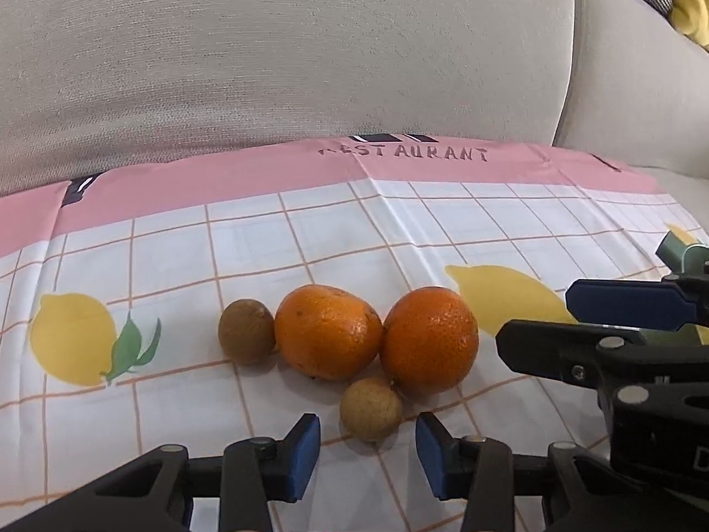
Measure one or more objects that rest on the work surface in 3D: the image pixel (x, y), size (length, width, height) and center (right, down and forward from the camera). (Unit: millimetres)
- small brown round fruit: [370, 411]; [24, 22, 22]; [5, 61, 161] mm
- small brown round fruit: [246, 327]; [24, 23, 23]; [-49, 31, 179] mm

